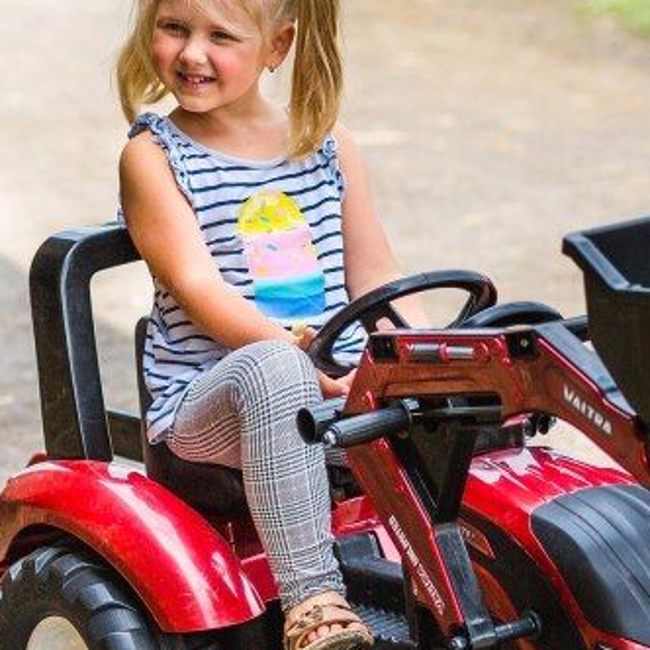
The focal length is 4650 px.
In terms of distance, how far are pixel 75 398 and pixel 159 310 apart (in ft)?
0.70

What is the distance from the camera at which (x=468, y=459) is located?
6.32 m

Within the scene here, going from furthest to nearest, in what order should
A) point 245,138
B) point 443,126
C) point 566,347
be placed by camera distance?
1. point 443,126
2. point 245,138
3. point 566,347

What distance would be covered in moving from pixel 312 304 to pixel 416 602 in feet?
2.66

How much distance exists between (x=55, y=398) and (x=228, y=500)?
560 mm

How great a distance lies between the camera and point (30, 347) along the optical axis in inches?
470

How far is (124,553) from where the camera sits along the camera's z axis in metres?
6.74

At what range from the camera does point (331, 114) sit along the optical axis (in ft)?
23.6

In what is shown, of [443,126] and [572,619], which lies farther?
[443,126]

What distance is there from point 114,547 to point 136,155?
0.63 m

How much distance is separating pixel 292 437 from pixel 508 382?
1.57 feet

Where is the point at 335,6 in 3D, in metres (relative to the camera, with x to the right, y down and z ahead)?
(0.02, -0.50, 7.26)

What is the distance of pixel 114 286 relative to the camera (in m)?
12.9

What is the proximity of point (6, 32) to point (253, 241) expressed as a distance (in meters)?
12.6

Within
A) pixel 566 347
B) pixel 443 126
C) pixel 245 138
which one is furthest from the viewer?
pixel 443 126

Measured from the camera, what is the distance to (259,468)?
6.55 metres

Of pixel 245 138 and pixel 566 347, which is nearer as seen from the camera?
pixel 566 347

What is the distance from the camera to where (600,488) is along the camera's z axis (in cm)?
636

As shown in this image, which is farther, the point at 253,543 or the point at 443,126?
the point at 443,126

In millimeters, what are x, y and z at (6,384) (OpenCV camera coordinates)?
(-788, 148, 11547)

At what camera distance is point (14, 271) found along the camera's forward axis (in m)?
13.4

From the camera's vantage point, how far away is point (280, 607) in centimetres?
678

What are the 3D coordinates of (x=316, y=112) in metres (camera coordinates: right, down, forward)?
(-0.01, -0.33, 7.17)
